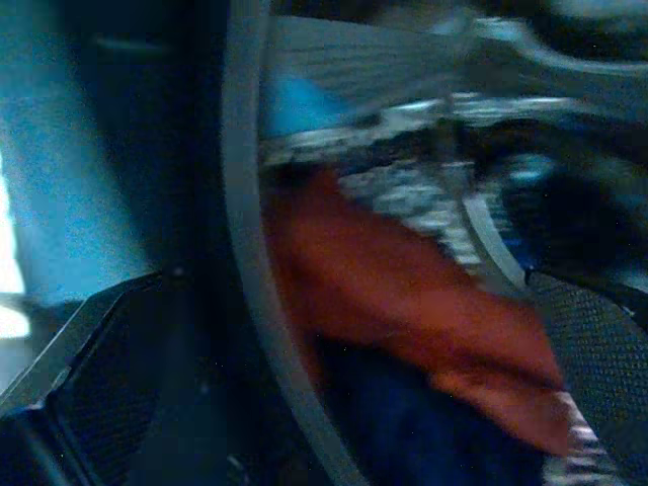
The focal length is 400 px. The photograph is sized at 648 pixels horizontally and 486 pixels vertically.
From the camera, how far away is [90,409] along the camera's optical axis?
6.4 centimetres

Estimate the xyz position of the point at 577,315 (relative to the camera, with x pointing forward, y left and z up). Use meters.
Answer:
(0.087, -0.057, -0.016)

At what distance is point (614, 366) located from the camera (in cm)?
7.7

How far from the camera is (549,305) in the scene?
9.8cm

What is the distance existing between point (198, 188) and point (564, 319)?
0.119 m

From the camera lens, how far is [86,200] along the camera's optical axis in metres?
0.120

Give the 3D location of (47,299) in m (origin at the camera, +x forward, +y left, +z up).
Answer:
(0.119, 0.083, -0.017)

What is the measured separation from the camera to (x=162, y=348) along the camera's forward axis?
9.2 centimetres

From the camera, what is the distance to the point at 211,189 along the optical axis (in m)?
0.146

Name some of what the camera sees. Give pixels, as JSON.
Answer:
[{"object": "red-orange garment", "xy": [405, 305]}]

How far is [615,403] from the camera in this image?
77mm

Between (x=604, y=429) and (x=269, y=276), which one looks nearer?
(x=604, y=429)

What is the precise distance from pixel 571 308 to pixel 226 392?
129 millimetres

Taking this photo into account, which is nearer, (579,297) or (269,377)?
(579,297)

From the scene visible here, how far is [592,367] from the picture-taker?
8.3 centimetres

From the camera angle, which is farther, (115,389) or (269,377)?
(269,377)

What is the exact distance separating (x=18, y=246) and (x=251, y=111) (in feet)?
0.275
